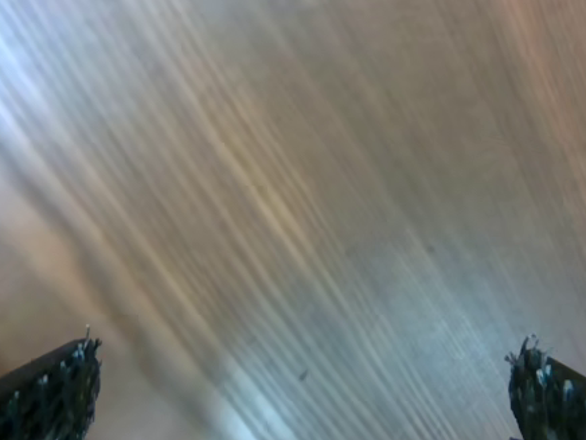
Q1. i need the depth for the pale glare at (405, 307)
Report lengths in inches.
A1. Approximately 10.3in.

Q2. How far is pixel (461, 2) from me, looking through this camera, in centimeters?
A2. Approximately 19.8cm.

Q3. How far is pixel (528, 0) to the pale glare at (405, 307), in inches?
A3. Approximately 6.8in.

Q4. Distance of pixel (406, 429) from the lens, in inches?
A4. Approximately 11.8in.

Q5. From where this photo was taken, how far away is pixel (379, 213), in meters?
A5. Approximately 0.237m.

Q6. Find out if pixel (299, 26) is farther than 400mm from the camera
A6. Nope.

